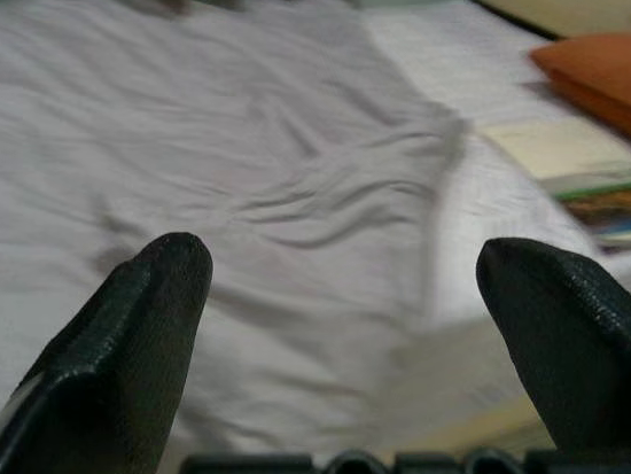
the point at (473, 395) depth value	0.549 m
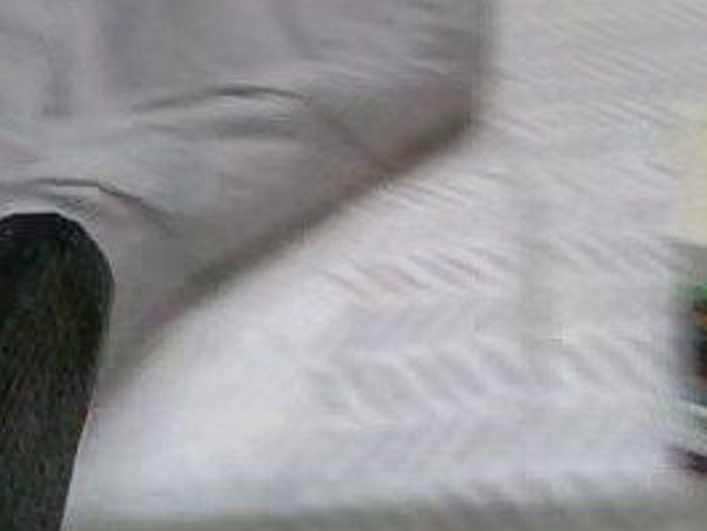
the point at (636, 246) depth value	0.567 m
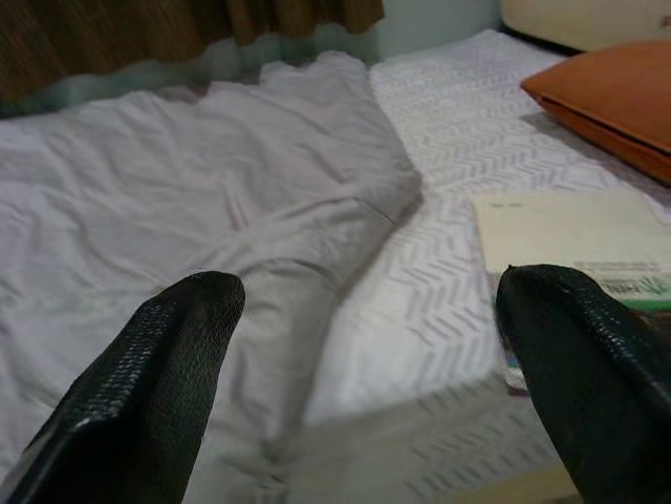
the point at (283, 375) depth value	0.358 m
